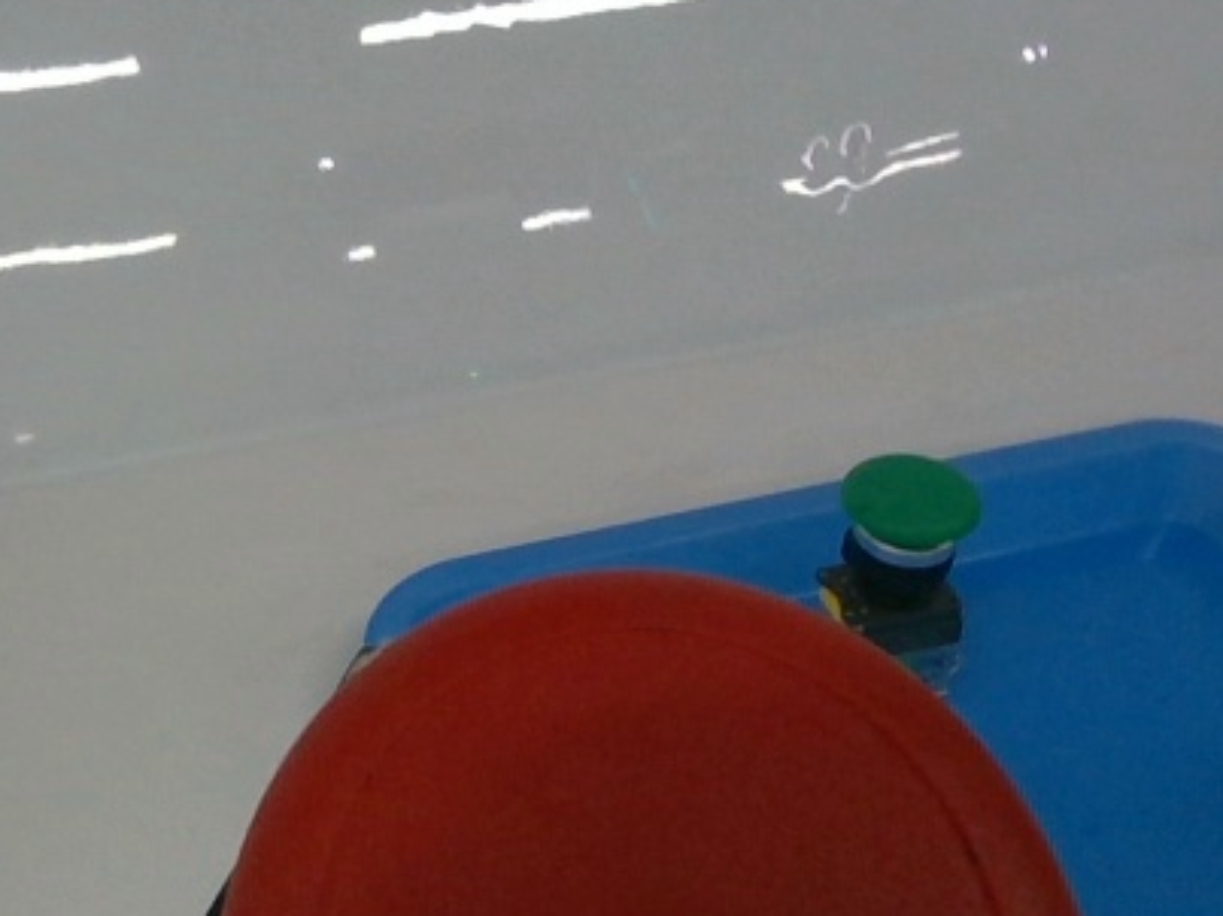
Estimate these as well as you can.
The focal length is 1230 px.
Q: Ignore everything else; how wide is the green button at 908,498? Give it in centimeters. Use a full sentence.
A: The width of the green button at 908,498 is 3.8 centimeters.
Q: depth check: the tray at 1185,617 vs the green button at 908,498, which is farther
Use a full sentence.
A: Between the tray at 1185,617 and the green button at 908,498, the object deeper in the scene is the tray.
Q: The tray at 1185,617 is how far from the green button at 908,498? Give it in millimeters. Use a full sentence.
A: The distance separating the green button at 908,498 and the tray at 1185,617 is roughly 140 millimeters.
